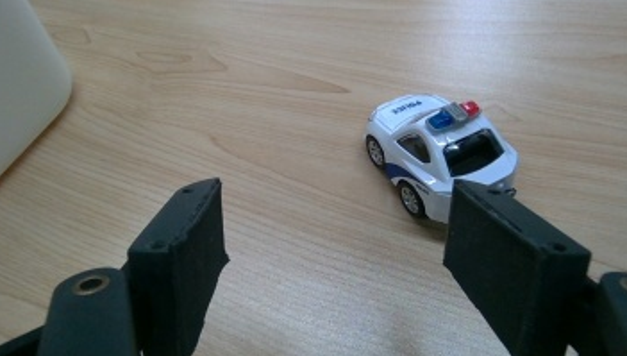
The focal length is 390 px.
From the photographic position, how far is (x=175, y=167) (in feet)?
0.601

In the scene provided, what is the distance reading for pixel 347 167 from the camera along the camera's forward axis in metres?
0.178

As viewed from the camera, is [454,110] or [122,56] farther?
[122,56]

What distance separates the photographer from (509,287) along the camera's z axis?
0.076m

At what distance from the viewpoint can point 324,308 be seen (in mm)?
142

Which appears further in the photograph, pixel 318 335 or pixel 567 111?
pixel 567 111

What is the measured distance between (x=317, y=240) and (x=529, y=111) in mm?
123

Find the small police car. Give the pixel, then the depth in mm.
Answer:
[440,152], 140 mm

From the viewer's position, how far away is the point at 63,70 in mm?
202

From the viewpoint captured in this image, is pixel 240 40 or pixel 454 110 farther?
pixel 240 40

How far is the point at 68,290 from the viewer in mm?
62

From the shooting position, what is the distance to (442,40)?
0.226 metres

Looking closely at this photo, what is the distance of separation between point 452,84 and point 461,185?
128mm

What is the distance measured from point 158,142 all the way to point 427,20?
172mm

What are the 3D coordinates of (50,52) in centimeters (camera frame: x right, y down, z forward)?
(-13.3, -6.3, 19.2)

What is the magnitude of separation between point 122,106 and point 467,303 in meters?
0.194

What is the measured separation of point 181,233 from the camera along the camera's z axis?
0.072 meters

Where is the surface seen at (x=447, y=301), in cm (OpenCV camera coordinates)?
(4.9, 4.5, 14.2)
